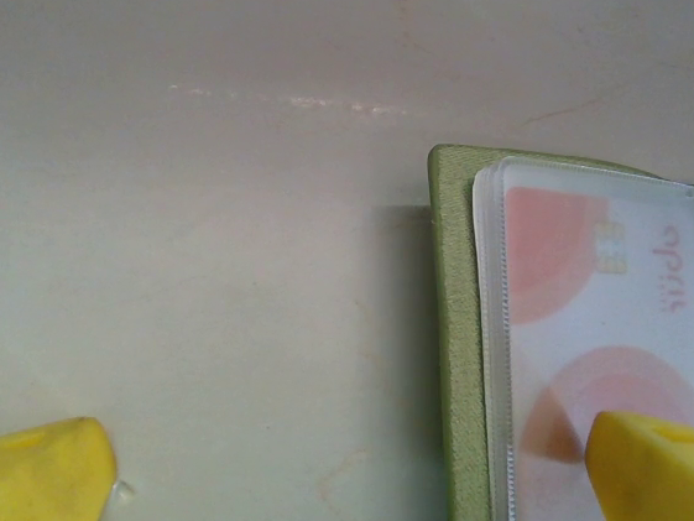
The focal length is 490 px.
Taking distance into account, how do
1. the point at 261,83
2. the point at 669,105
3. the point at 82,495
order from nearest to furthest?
1. the point at 82,495
2. the point at 261,83
3. the point at 669,105

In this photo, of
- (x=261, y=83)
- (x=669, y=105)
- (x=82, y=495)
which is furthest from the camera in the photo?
(x=669, y=105)

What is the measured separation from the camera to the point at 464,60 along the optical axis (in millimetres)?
126

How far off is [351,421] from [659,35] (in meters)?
0.140

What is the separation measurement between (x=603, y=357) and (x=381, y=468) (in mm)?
53

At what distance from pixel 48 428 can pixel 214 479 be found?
0.033 meters

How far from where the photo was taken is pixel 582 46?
0.136 metres

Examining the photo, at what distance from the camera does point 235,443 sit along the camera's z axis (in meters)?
0.099

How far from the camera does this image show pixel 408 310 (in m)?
0.112

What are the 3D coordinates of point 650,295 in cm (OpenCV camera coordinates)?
(6.8, 0.8, 11.1)

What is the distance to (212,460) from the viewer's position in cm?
9.8

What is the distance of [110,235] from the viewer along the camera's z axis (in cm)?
10.0

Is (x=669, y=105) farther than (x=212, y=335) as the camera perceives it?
Yes

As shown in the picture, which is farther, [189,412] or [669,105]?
[669,105]

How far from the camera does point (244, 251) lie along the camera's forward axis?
0.346 feet

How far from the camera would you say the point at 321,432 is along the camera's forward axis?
10.4 centimetres

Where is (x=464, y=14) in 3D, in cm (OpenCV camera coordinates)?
(3.1, -6.5, 12.8)

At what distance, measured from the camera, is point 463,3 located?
129 mm

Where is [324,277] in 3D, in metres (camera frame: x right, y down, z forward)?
(-0.005, 0.004, 0.109)

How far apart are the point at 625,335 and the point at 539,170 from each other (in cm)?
4.1

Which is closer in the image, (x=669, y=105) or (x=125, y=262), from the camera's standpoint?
(x=125, y=262)

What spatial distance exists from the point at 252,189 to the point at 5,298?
0.054m

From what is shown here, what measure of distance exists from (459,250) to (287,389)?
0.046m
